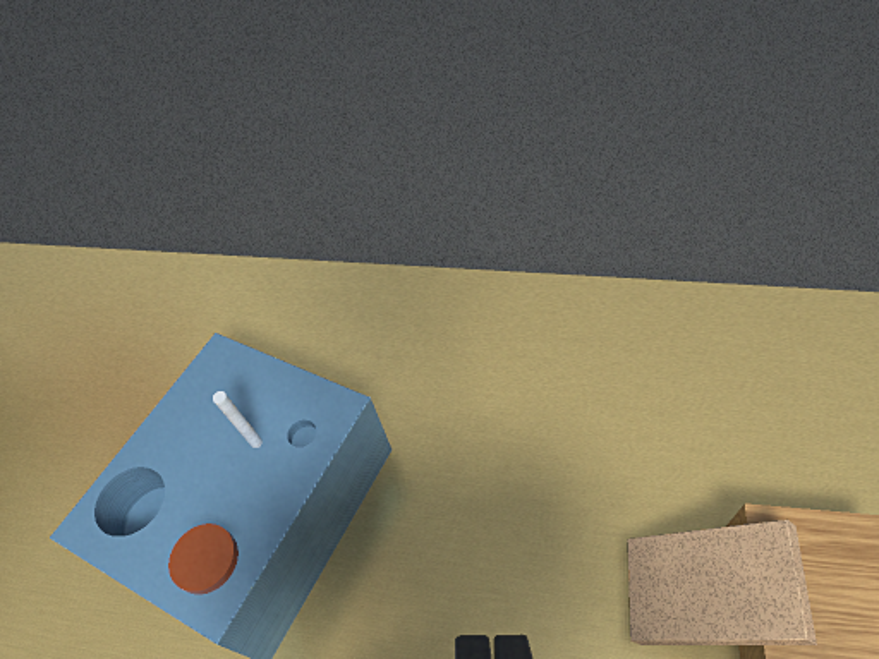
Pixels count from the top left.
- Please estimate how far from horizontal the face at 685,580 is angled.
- about 39°
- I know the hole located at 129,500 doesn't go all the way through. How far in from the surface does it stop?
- about 3.0 cm
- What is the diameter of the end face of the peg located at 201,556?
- about 3.1 cm
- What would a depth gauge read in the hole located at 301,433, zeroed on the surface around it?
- about 0.8 cm
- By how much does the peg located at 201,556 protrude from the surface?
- about 0.6 cm
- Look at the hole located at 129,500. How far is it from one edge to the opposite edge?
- about 3.6 cm
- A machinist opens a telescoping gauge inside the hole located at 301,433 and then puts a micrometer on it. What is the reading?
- about 1.6 cm
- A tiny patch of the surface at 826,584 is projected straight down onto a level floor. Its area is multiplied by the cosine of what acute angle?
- about 0°
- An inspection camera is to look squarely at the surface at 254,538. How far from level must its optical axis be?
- about 90°
